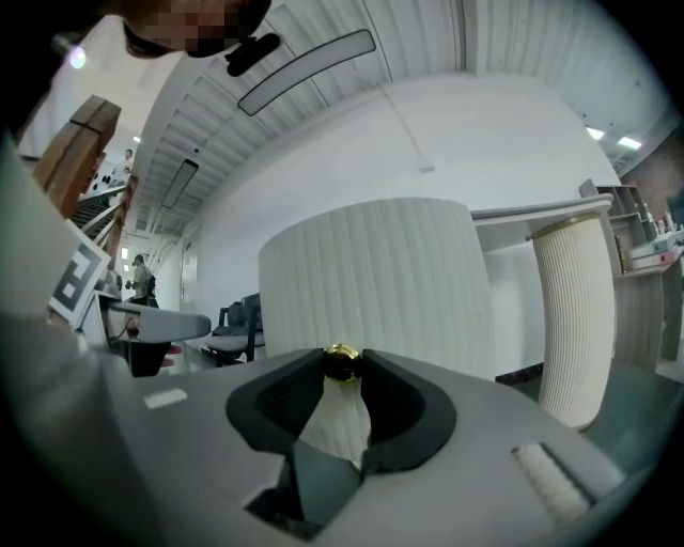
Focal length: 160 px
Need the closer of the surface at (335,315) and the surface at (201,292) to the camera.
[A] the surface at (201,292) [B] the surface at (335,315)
B
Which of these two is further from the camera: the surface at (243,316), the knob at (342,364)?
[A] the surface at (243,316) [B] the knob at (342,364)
A
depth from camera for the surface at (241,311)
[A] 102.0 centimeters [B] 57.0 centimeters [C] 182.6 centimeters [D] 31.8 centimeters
A
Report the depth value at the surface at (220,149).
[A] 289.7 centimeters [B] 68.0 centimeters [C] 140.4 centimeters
C
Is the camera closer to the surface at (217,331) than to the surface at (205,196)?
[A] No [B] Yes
B
